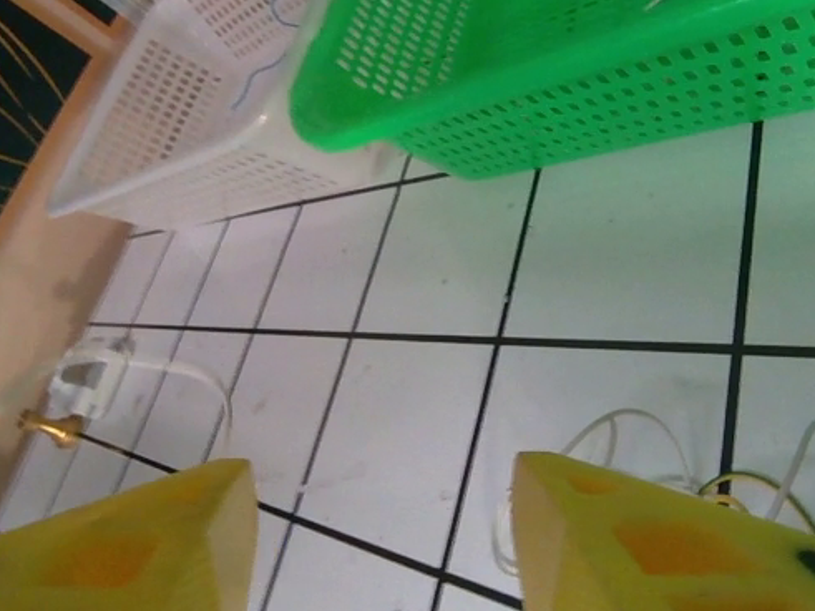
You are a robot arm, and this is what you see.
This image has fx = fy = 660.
In gripper-forward terms, how far away is the green basket near column 487, row 42 from the tips? Give it in m. Round it. Reply in plain English.
Projected onto the approach axis, the distance from the fingertips to the green basket near column 487, row 42 comes to 0.34 m.
Give the horizontal offset in the image from the fingertips to the green basket near column 487, row 42. Give it in m. Round it. Reply in plain English.
The lateral offset of the green basket near column 487, row 42 from the gripper fingertips is 0.07 m right.
